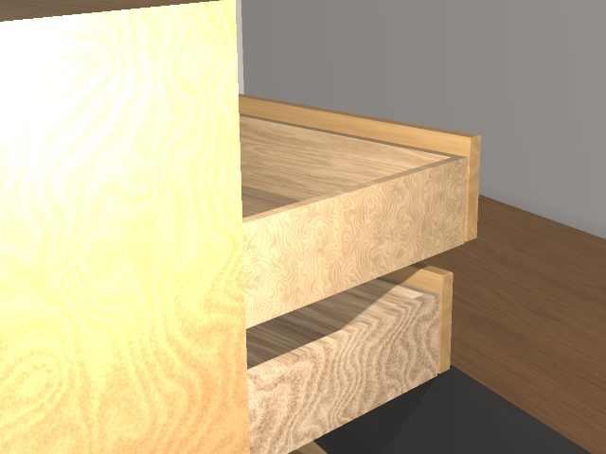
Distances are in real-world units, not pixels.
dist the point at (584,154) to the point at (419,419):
305.6 centimeters
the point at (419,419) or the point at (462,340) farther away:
The point at (462,340)
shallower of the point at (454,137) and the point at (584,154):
The point at (454,137)
